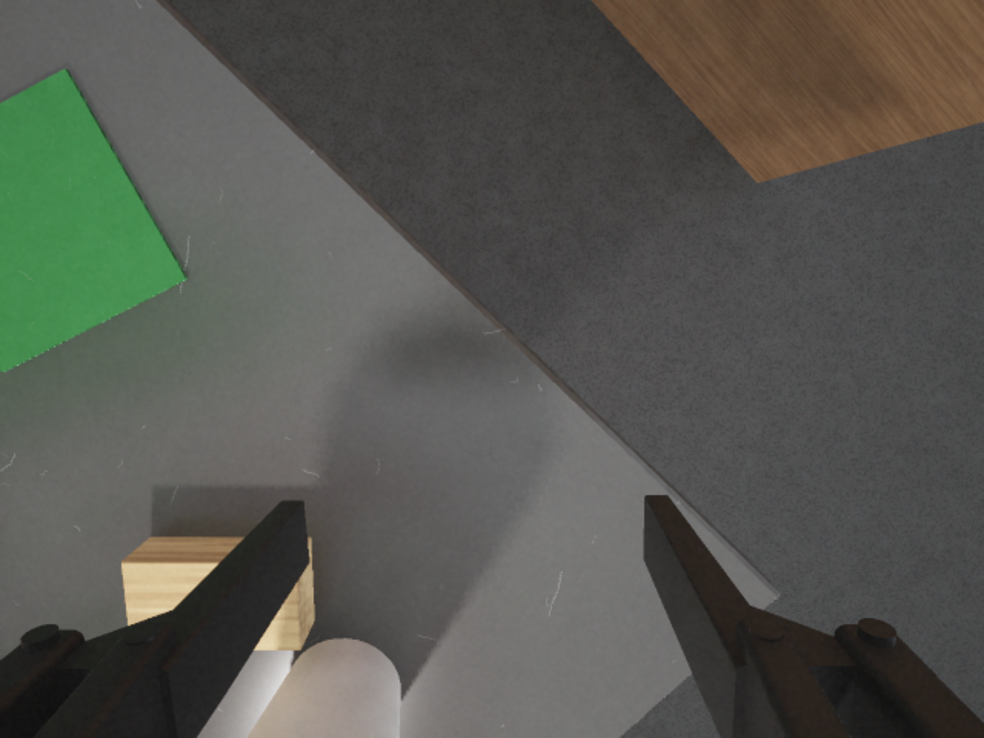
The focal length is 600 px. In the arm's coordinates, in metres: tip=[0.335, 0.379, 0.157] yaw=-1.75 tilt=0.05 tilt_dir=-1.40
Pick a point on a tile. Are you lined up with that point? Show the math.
Tile: at (68, 225)
Going straight down, the gripper lands at: (476, 413)
Offset right in the picture ≈ -0.151 m
Offset up in the picture ≈ 0.079 m
Picture right, in the arm's axes = (cos(yaw), sin(yaw)) = (cos(-1.75), sin(-1.75)) = (-0.178, -0.984)
Picture up, in the arm's axes = (-sin(yaw), cos(yaw)) = (0.984, -0.178)
Move = offset right × picture right + offset up × picture up = -0.151 × (-0.178, -0.984) + 0.079 × (0.984, -0.178) = (0.105, 0.135) m
Target = tip + move = (0.335, 0.379) + (0.105, 0.135) = (0.440, 0.514) m
Length of the move = √(0.105² + 0.135²) = 0.171 m
Lined up (within 0.02 m)? 0.171 ≥ 0.02, so no
